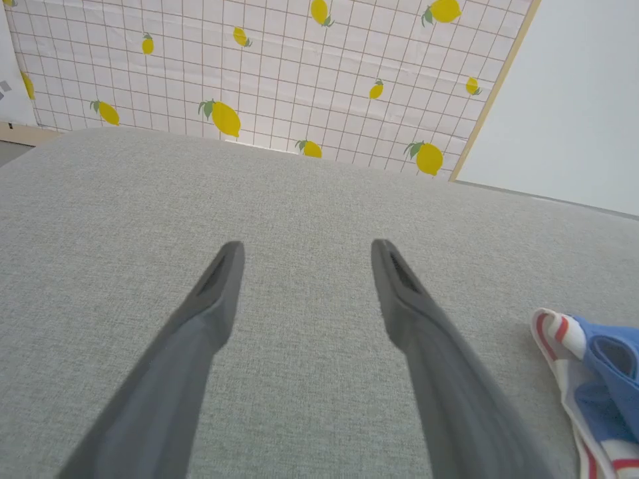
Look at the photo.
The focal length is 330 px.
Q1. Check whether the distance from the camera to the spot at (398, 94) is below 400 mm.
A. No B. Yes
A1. A

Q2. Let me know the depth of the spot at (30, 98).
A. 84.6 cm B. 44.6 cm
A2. A

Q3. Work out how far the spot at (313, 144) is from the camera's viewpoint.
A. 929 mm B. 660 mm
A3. A

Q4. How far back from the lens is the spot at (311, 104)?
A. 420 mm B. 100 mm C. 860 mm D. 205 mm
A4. C

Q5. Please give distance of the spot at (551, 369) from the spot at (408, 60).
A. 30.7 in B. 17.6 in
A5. A

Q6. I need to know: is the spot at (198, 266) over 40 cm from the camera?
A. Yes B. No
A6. B

